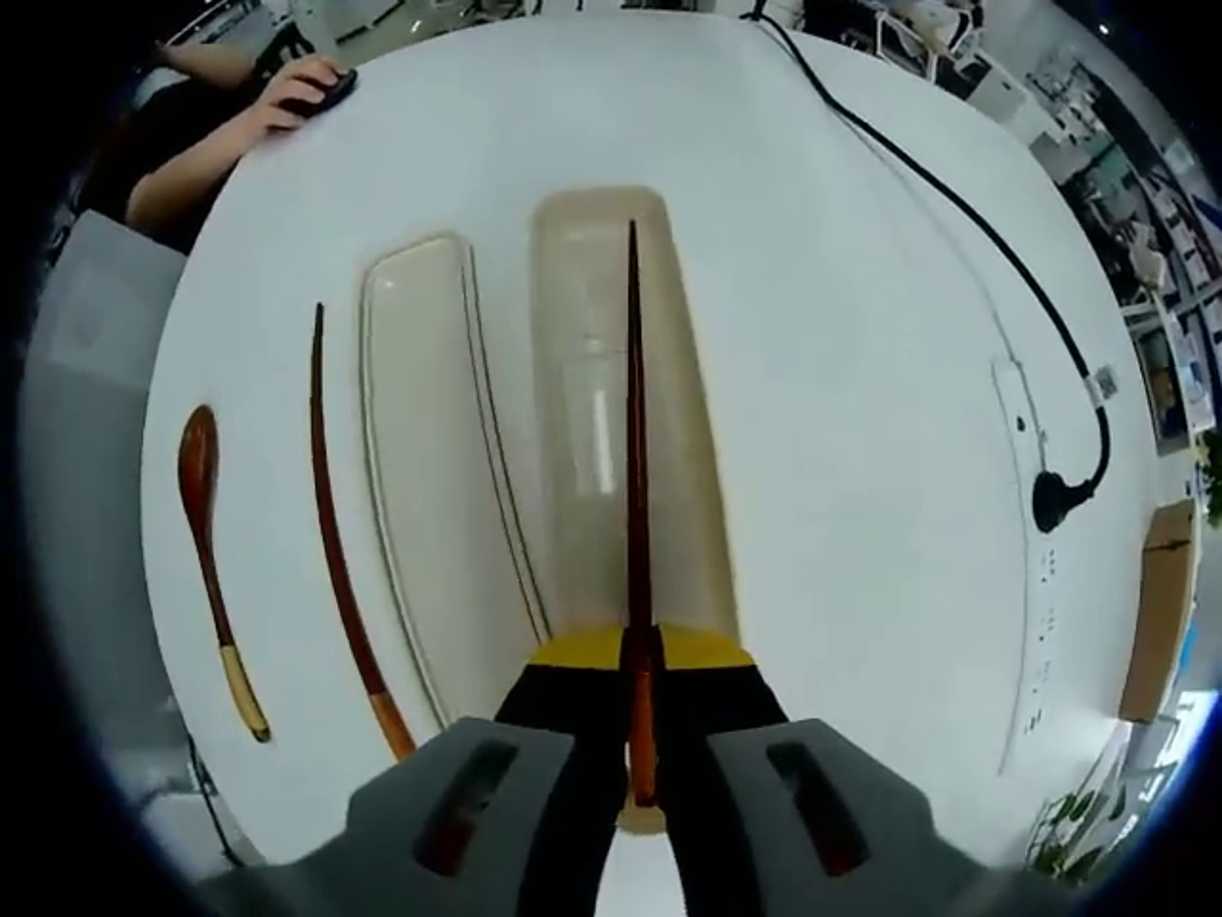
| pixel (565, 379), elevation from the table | 0.0 inches |
